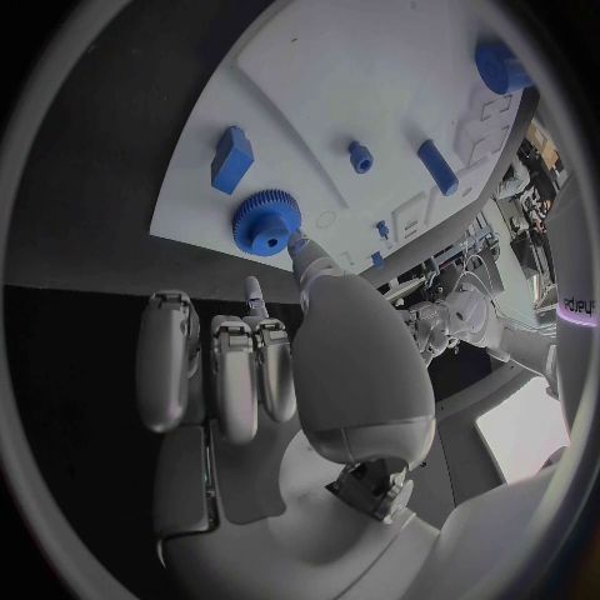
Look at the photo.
Find a gear and give the pixel.

x=263, y=219

I wonder if the surface at x=231, y=163 is further away from the camera than the surface at x=163, y=213. Write 1 for yes and 0 for no.

0

